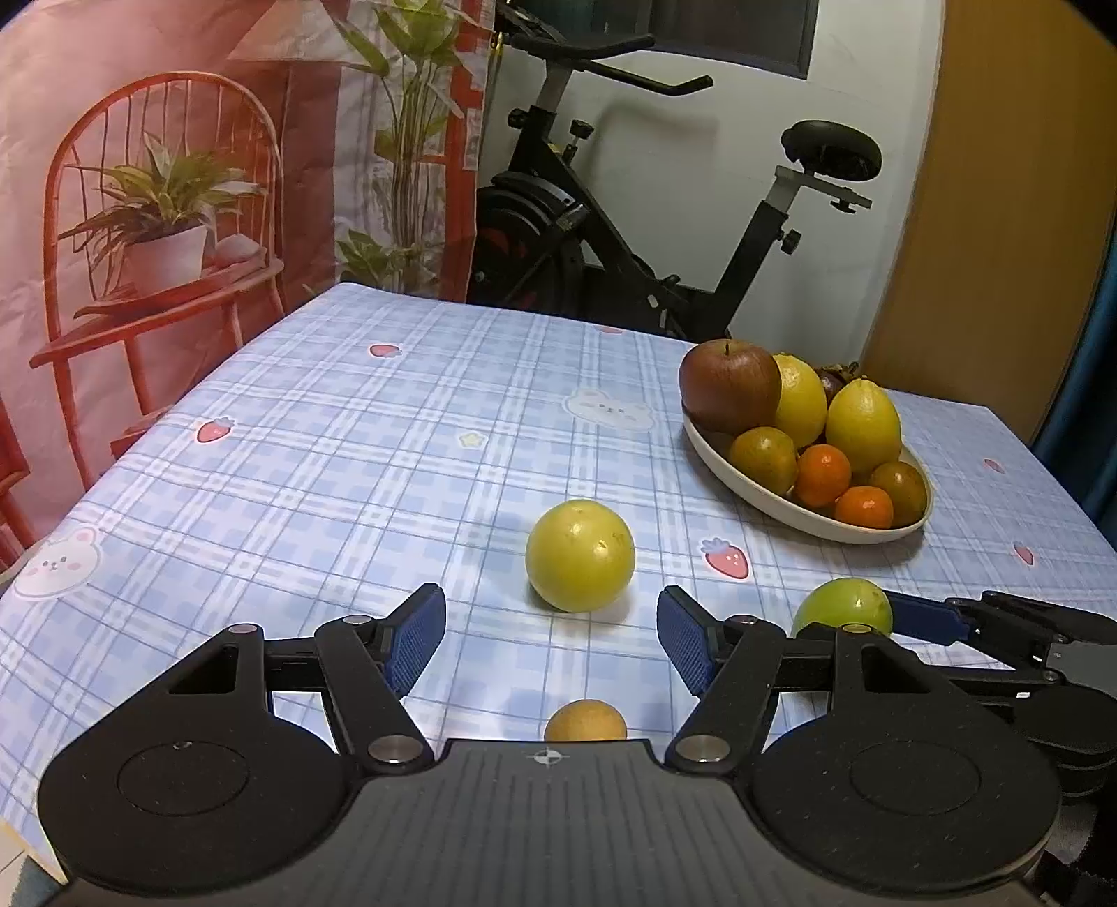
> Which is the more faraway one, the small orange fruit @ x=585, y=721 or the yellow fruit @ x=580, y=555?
the yellow fruit
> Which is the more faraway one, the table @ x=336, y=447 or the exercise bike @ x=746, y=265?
the exercise bike
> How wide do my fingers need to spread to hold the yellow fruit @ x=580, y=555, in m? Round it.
0.04 meters
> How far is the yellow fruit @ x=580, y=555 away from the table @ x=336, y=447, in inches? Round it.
7 inches
